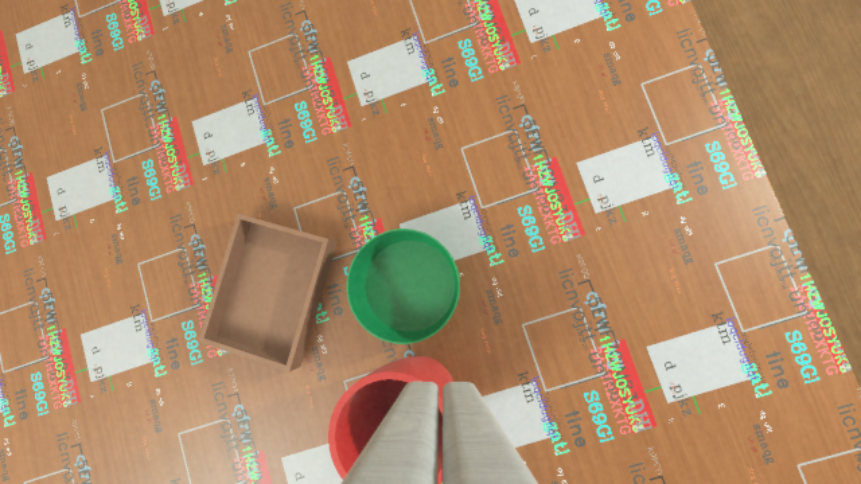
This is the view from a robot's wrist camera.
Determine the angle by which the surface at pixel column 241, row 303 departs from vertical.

90 degrees.

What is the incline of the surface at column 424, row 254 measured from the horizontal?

0 degrees.

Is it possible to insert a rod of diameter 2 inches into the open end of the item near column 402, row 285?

Yes.

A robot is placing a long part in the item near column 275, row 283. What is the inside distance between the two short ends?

5 inches.

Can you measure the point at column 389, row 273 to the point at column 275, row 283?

4 inches.

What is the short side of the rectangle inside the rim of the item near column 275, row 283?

3 inches.

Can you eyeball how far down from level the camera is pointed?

81 degrees.

